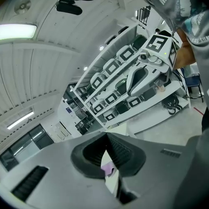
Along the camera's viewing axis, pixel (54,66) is one hundred thirty-eight centimetres out.
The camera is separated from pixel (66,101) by four hundred ninety-one centimetres.
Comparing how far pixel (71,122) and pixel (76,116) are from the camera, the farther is pixel (76,116).
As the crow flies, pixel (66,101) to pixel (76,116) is one hundred sixty-nine centimetres.
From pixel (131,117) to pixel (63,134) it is three hundred sixty centimetres.
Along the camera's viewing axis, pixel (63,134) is two hundred ninety-six centimetres out.
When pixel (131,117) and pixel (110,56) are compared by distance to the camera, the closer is pixel (110,56).
